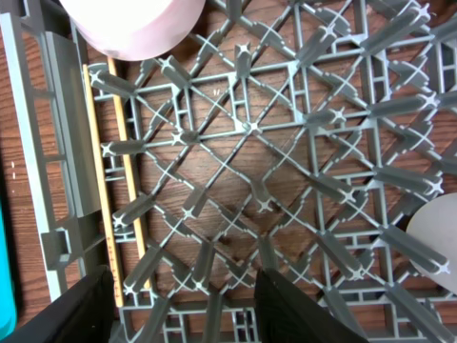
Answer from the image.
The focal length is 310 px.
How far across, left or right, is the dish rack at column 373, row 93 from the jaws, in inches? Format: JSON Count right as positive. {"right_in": 6.3}
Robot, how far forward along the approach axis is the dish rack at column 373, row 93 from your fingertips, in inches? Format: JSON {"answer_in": 7.6}
